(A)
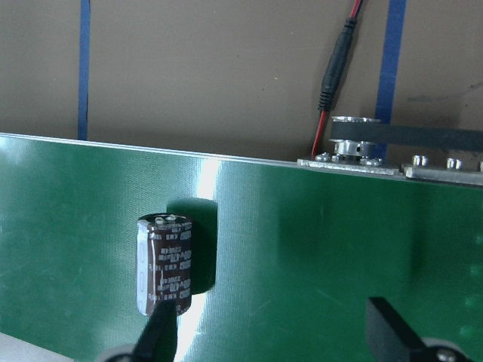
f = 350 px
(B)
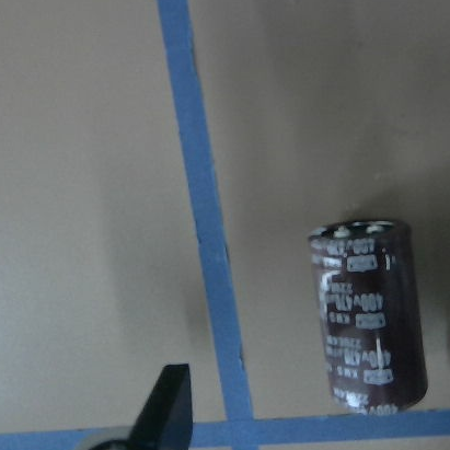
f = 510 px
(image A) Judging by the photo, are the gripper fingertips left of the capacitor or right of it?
Right.
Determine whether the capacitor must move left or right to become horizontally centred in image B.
Left.
